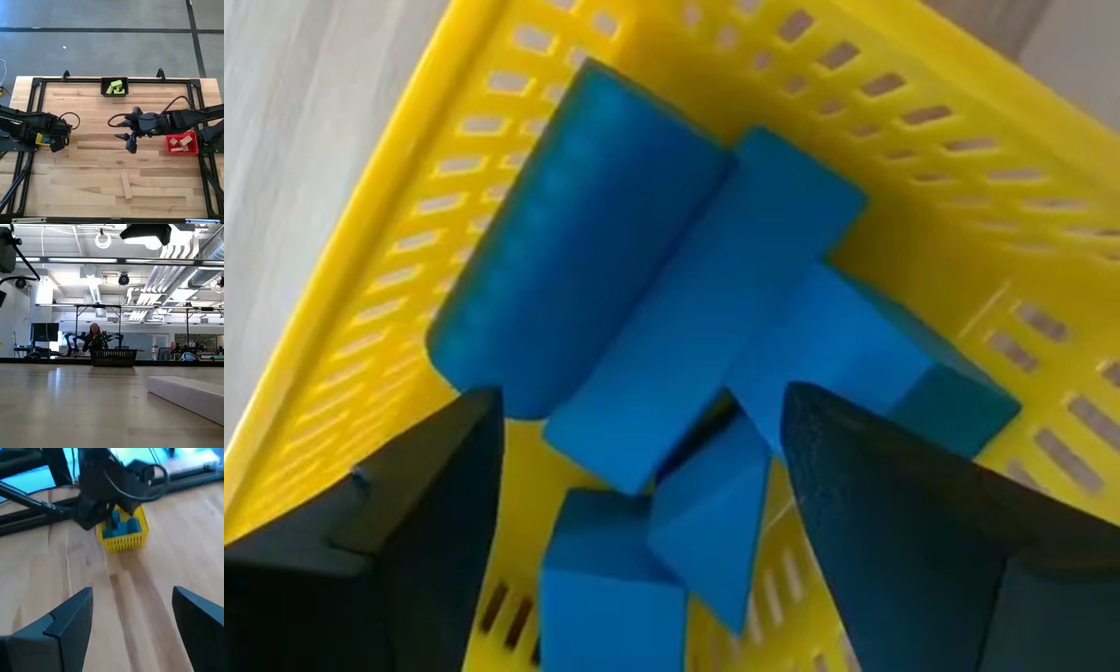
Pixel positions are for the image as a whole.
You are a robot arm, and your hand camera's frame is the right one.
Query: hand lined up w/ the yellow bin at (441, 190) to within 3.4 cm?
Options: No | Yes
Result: No
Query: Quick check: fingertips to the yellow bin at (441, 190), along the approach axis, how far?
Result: 0.6 cm
